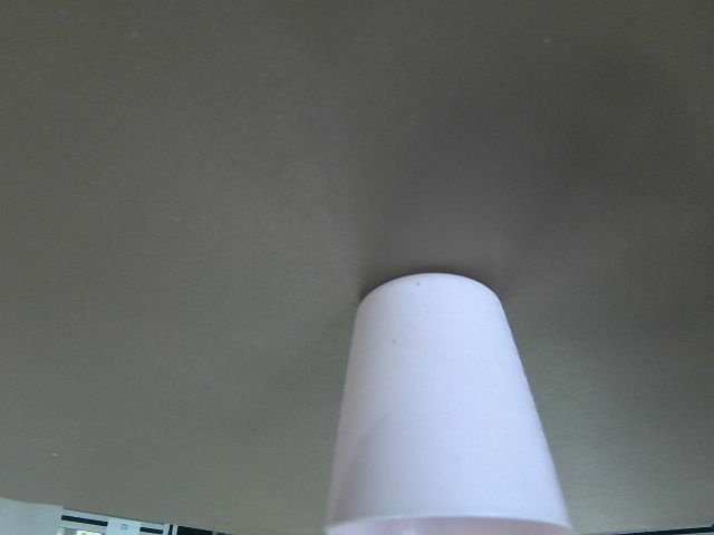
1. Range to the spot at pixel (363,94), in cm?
12.9
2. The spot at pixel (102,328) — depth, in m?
0.234
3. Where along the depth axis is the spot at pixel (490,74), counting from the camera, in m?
0.123
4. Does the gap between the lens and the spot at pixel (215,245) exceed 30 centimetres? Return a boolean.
False
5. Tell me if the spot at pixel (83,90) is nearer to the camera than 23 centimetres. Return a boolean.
True
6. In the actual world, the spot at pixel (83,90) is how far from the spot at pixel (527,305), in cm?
17.0
